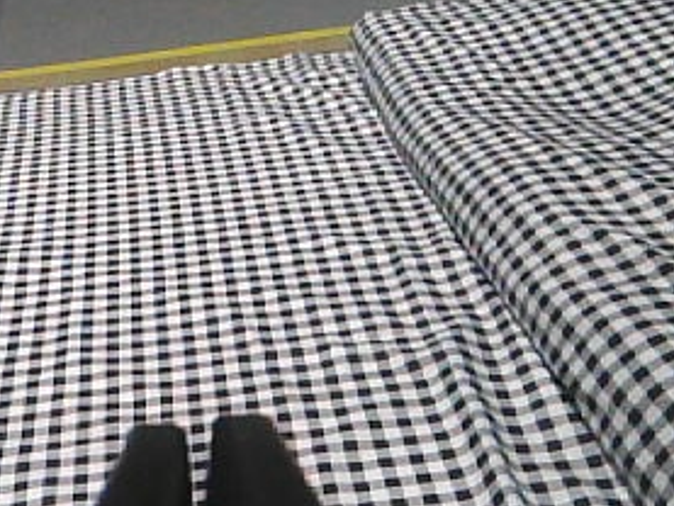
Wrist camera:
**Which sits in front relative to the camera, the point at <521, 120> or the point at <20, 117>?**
It's the point at <521, 120>.

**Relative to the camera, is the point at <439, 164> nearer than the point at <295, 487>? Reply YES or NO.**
NO

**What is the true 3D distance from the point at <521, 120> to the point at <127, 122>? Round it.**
It's about 0.46m.

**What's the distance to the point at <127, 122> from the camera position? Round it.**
1.35m or so.

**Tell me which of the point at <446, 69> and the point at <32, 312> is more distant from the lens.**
The farther one is the point at <446, 69>.

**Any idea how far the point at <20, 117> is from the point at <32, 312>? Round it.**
Roughly 0.46m.

